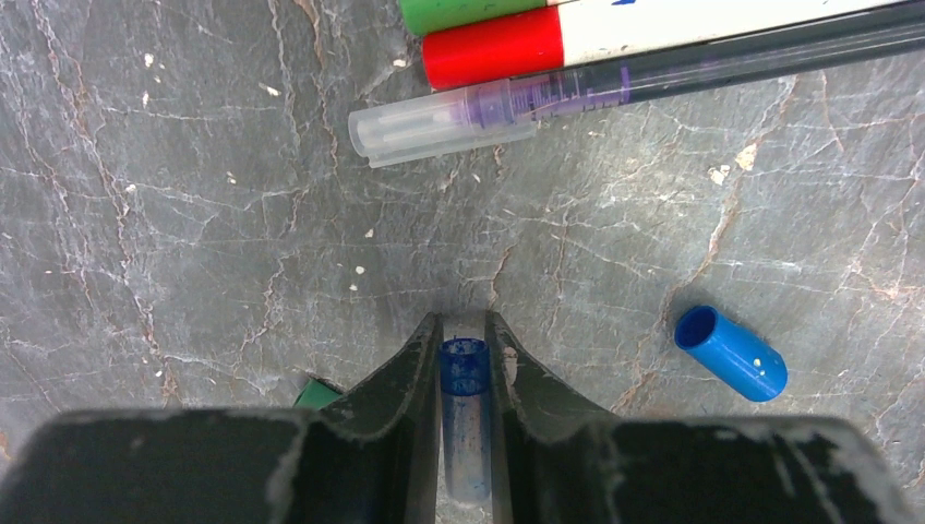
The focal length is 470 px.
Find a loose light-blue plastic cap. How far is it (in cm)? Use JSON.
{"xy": [731, 352], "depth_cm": 13.0}
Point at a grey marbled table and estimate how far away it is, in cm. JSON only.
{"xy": [218, 217], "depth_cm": 14.2}
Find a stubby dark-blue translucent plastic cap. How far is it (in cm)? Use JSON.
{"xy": [464, 377], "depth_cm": 11.8}
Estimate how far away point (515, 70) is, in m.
0.104
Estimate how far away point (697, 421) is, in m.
0.035
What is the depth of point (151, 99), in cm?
12.6
